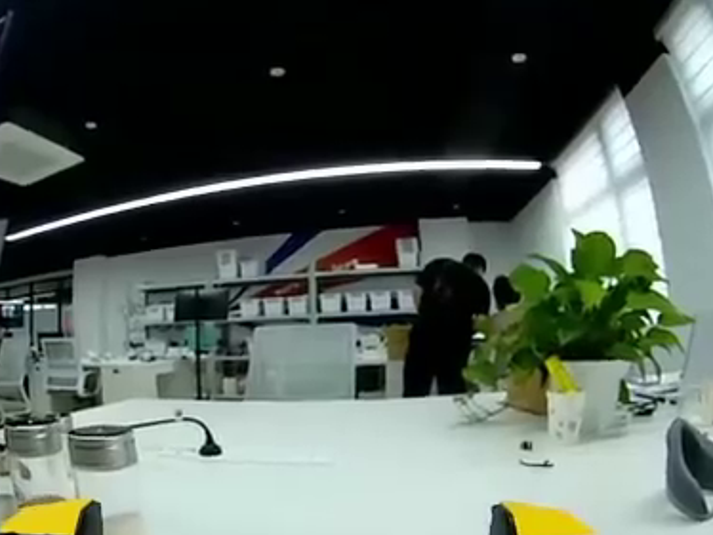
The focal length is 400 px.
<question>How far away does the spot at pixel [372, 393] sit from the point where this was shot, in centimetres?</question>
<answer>Roughly 315.5 centimetres from the viewpoint.</answer>
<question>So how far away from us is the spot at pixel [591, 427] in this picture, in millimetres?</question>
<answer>Looks like 581 millimetres.</answer>
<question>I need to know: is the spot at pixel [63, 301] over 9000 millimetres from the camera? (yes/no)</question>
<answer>no</answer>
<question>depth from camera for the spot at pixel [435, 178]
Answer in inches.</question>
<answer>The spot at pixel [435, 178] sits about 181.7 inches away.</answer>
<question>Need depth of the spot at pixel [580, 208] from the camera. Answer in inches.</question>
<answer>137.1 inches or so.</answer>
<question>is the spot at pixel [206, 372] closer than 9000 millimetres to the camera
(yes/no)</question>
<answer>yes</answer>
